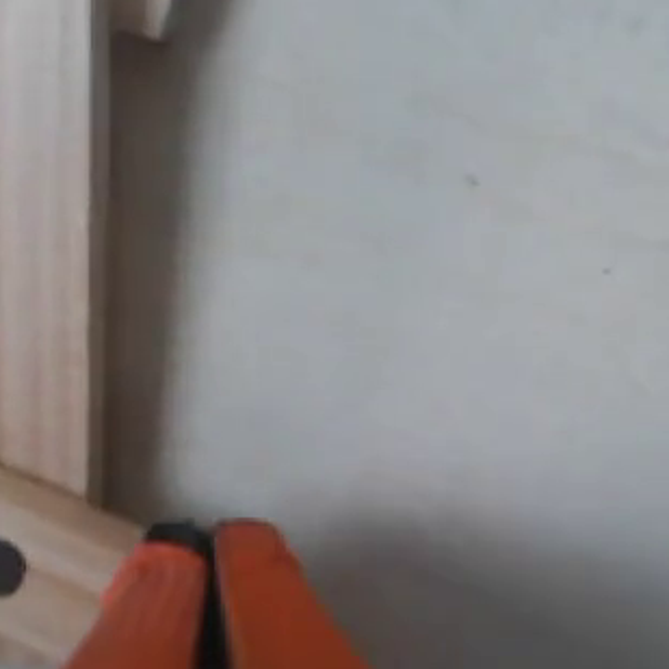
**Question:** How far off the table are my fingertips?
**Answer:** 1.9 cm

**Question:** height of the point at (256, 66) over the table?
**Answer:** 0.0 cm

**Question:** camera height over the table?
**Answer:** 13.1 cm

